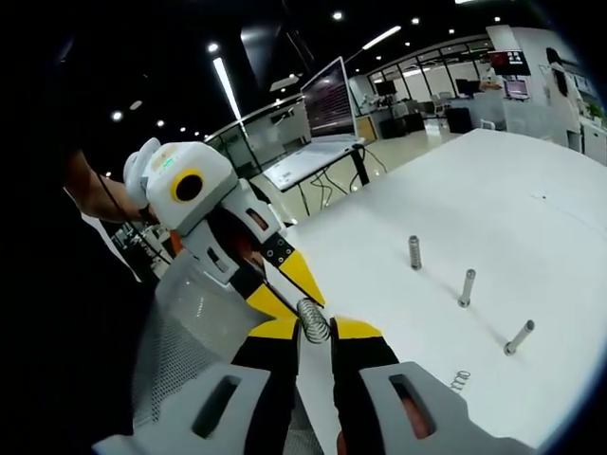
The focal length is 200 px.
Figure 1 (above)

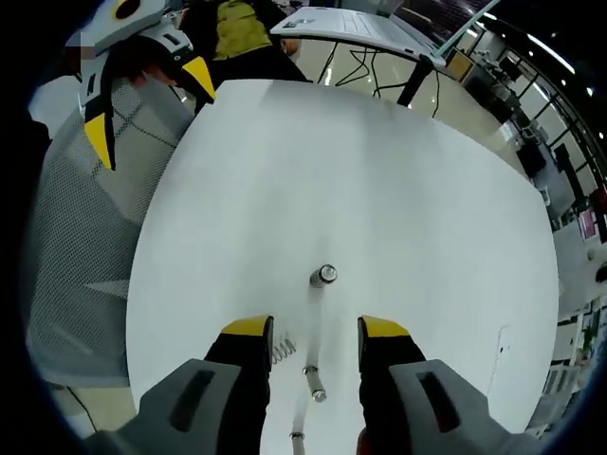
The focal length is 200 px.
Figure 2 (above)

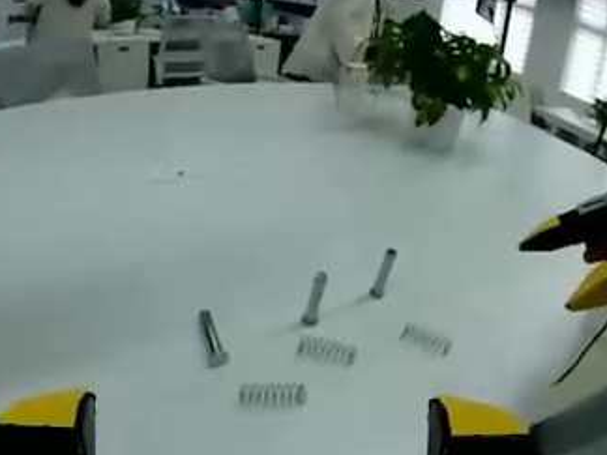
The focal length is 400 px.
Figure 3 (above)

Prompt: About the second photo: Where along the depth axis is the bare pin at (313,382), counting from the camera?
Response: Approximately 134 millimetres

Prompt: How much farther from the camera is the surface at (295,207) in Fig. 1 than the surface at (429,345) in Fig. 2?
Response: 2542 millimetres

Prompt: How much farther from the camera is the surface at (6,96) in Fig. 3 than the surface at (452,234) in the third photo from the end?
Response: 617 millimetres

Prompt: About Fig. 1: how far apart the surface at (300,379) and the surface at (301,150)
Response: Approximately 733 millimetres

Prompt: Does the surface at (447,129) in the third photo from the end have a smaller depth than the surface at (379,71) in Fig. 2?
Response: Nope

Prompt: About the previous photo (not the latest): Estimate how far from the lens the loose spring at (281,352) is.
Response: Approximately 170 millimetres

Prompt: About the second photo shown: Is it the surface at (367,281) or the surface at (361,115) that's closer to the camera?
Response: The surface at (367,281)

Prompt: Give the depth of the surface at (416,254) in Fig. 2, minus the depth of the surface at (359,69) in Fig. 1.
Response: -4160 millimetres

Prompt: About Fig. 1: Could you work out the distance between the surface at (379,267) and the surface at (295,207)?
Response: Approximately 2469 millimetres

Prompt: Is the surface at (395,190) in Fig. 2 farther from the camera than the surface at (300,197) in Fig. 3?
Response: Nope

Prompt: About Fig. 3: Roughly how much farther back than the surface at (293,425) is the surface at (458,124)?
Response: Approximately 653 millimetres

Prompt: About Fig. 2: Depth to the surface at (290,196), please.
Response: Approximately 228 millimetres

